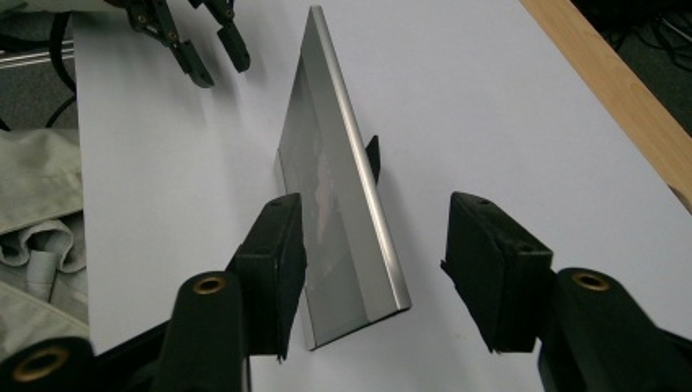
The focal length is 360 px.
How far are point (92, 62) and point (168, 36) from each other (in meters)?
0.123

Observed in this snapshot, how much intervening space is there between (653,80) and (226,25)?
173.9 cm

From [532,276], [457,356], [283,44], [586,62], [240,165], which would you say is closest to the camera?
[532,276]

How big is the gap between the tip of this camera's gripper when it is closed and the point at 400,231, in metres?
0.194

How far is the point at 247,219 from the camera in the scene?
29.6 cm

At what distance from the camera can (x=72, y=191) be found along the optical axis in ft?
1.107

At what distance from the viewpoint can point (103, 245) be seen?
0.916 ft

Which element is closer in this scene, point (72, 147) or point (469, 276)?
point (469, 276)

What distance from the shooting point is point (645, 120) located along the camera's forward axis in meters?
0.417

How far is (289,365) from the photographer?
255 mm

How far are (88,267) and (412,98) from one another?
12.60 inches

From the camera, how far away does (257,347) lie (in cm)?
7.4

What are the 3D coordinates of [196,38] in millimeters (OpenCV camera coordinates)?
(-155, -166, 368)

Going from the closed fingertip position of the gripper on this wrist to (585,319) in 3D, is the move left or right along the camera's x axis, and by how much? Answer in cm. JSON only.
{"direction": "right", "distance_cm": 3.0}

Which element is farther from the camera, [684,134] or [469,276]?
[684,134]

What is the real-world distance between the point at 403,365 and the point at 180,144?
0.264 meters

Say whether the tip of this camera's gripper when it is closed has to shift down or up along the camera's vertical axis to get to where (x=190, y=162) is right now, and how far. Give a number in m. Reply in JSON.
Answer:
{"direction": "up", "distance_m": 0.039}

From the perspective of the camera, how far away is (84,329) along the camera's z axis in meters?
0.292

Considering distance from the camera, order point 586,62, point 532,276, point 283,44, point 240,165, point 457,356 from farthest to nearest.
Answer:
point 586,62 → point 283,44 → point 240,165 → point 457,356 → point 532,276

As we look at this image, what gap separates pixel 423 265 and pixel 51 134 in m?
0.383

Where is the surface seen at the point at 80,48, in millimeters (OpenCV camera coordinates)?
(-265, -149, 352)

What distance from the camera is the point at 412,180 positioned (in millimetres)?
321

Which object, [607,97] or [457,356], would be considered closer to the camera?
[457,356]

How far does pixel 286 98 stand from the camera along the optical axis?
13.72 inches

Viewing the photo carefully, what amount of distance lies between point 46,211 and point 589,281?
15.65 inches

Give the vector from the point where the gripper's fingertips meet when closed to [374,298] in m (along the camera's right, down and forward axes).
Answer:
(0.003, 0.032, 0.030)

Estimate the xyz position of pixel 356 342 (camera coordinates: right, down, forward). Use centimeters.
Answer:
(0.9, 10.9, 26.4)
